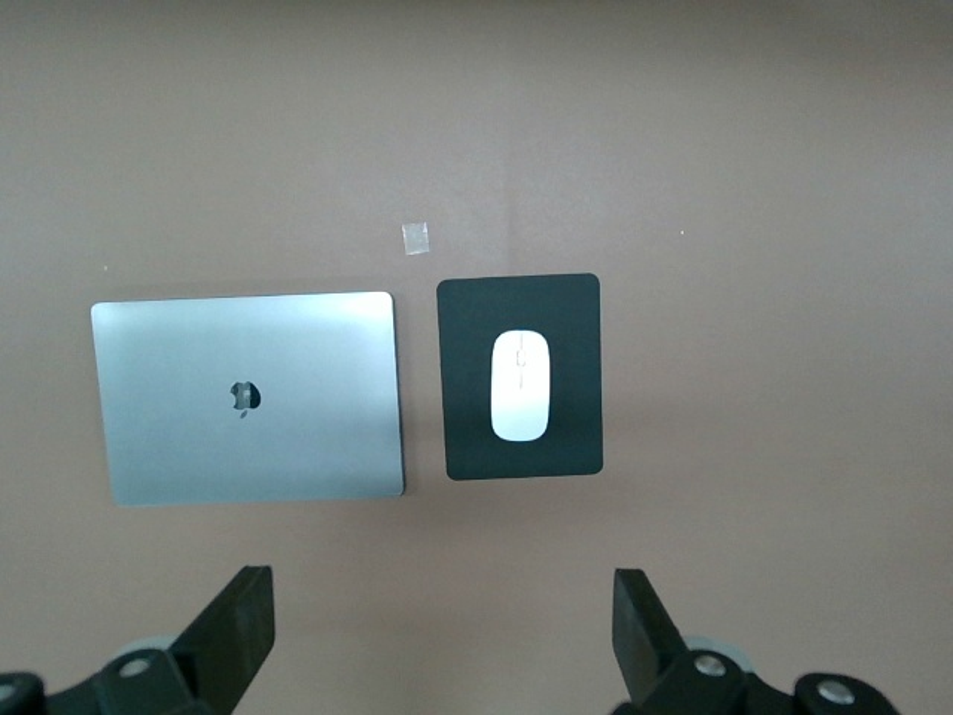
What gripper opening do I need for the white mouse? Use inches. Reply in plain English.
Something like 2.3 inches.
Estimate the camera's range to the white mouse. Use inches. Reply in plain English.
The camera is 23.1 inches from the white mouse.
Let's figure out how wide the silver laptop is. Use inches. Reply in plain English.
Roughly 8.2 inches.
